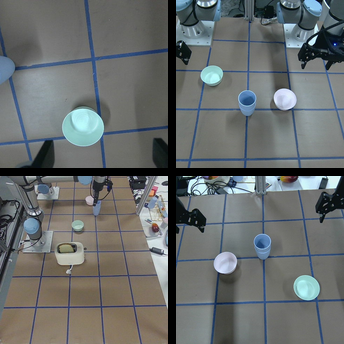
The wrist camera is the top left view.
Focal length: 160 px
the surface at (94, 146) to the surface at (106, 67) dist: 10in
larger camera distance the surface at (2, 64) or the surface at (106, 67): The surface at (106, 67)
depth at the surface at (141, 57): 18in
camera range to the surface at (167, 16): 16in
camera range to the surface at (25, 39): 18in
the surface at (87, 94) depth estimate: 19in
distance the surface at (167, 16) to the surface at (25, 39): 15in
